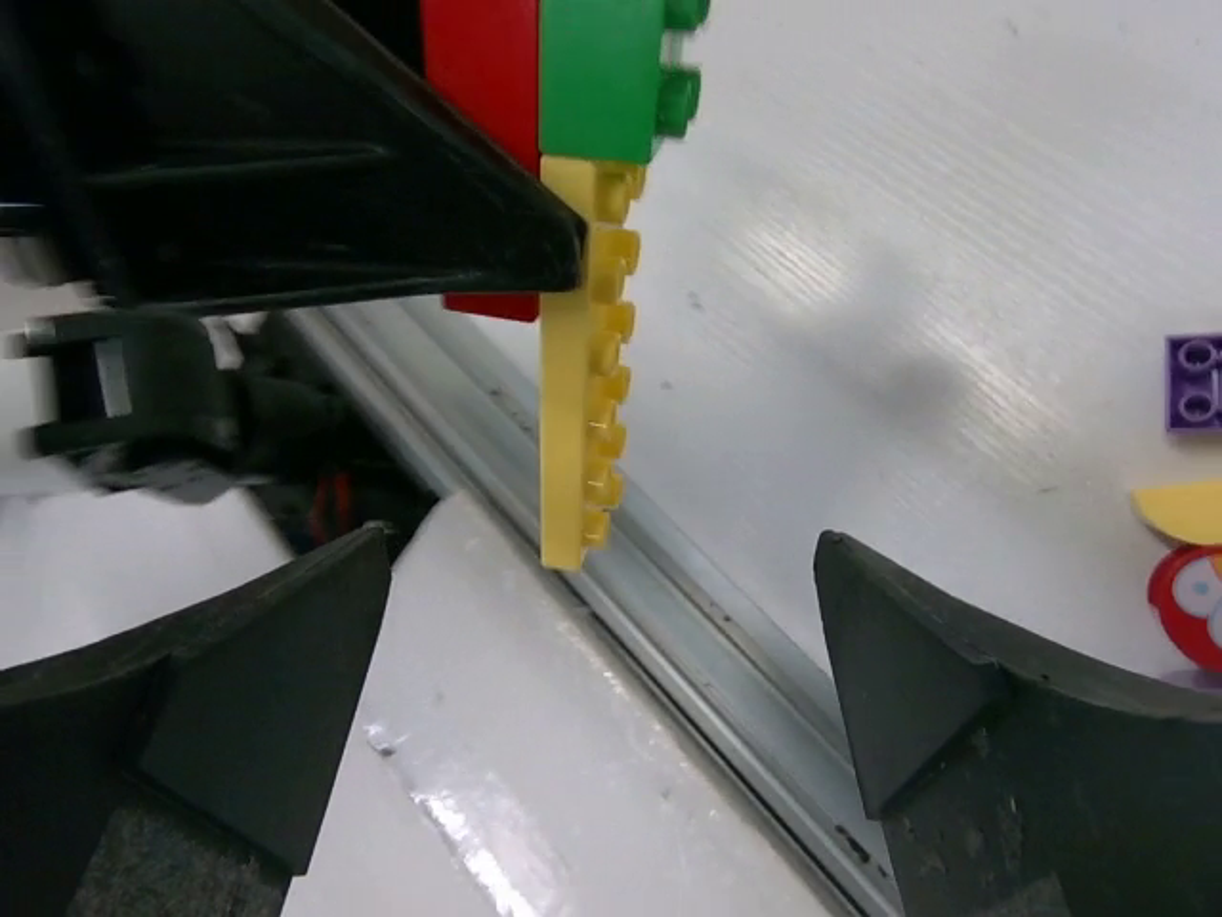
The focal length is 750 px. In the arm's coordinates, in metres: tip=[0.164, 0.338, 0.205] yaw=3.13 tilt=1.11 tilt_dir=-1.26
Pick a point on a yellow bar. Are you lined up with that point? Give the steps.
Yellow bar: at (583, 363)
Going straight down, the gripper lands at: (856, 558)
Error right in the picture ≈ 0.003 m
Error up in the picture ≈ 0.035 m
Picture right, in the arm's axes = (cos(yaw), sin(yaw)) = (cos(3.13), sin(3.13)) = (-1.000, 0.012)
Picture up, in the arm's axes = (-sin(yaw), cos(yaw)) = (-0.012, -1.000)
Move = error right * picture right + error up * picture up = 0.003 * (-1.000, 0.012) + 0.035 * (-0.012, -1.000) = (-0.003, -0.035) m
Goal = tip + move = (0.164, 0.338) + (-0.003, -0.035) = (0.161, 0.303) m
Length of the move = sqrt((-0.003)^2 + (-0.035)^2) = 0.035 m
Lined up (within 0.02 m)? 0.035 >= 0.02, so no
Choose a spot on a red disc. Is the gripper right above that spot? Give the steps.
Red disc: at (1194, 602)
Going straight down, the gripper lands at: (856, 558)
Error right in the picture ≈ 0.107 m
Error up in the picture ≈ -0.014 m
Picture right, in the arm's axes = (cos(yaw), sin(yaw)) = (cos(3.13), sin(3.13)) = (-1.000, 0.012)
Picture up, in the arm's axes = (-sin(yaw), cos(yaw)) = (-0.012, -1.000)
Move = error right * picture right + error up * picture up = 0.107 * (-1.000, 0.012) + (-0.014) * (-0.012, -1.000) = (-0.107, 0.015) m
Goal = tip + move = (0.164, 0.338) + (-0.107, 0.015) = (0.057, 0.353) m
Length of the move = sqrt((-0.107)^2 + 0.015^2) = 0.108 m
Lined up (within 0.02 m)? 0.108 >= 0.02, so no
